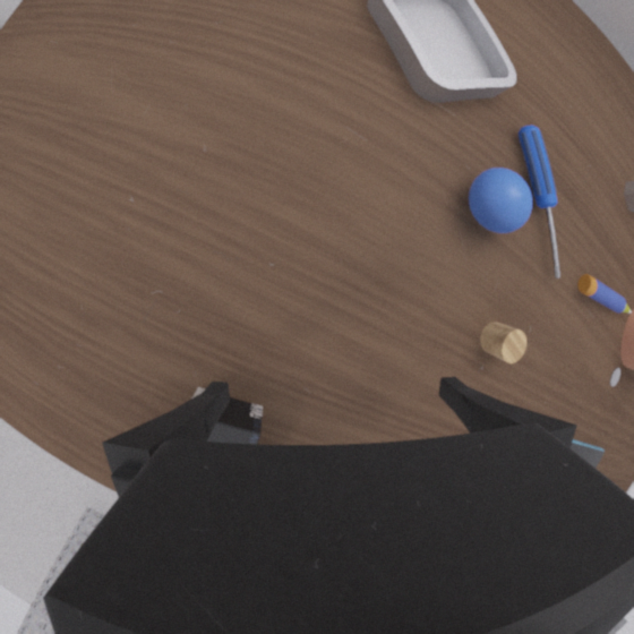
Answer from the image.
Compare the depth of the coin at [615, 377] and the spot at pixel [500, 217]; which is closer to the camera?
the spot at pixel [500, 217]
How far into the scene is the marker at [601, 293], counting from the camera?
20.3 centimeters
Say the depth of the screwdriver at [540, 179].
17.9 centimeters
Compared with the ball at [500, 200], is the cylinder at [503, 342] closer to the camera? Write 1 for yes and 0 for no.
0
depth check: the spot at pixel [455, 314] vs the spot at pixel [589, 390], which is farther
the spot at pixel [589, 390]
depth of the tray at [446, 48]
16.3 centimeters
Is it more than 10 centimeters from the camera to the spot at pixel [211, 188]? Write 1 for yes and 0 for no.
1
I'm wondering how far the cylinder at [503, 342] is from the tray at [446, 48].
22.0 centimeters
